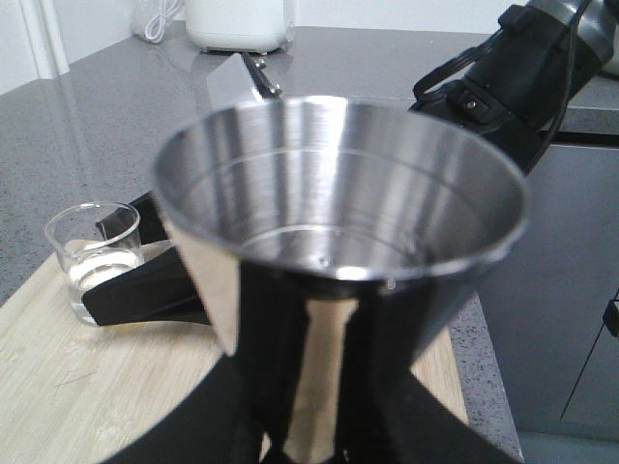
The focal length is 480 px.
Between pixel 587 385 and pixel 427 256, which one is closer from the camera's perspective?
pixel 427 256

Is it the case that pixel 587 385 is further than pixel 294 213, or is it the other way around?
pixel 587 385

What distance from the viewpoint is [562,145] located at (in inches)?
29.61

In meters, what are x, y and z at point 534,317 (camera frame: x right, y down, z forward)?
(0.438, 0.205, 0.940)

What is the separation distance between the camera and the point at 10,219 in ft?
1.375

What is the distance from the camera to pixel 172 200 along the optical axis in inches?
2.82

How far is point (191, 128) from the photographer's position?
8.2 centimetres

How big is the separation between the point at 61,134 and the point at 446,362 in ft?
1.721

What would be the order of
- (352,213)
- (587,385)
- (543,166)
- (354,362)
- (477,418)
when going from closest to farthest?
(354,362) → (352,213) → (477,418) → (543,166) → (587,385)

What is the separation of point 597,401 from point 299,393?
47.47 inches

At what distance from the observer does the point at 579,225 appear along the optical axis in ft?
2.689

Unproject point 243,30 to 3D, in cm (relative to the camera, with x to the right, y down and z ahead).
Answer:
(-12.8, -34.8, 91.6)

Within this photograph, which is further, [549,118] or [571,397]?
[571,397]

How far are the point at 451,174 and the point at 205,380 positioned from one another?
5.6cm

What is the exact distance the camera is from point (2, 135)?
578 mm

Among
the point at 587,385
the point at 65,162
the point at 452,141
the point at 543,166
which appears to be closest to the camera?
the point at 452,141

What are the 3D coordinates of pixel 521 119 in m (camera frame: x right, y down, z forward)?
(0.120, -0.053, 0.272)

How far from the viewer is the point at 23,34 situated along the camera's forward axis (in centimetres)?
74.3

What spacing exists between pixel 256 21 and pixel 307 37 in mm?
242

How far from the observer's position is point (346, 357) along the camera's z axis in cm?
6.2

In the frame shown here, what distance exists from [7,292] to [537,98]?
1.198 feet

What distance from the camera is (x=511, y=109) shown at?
0.271 m
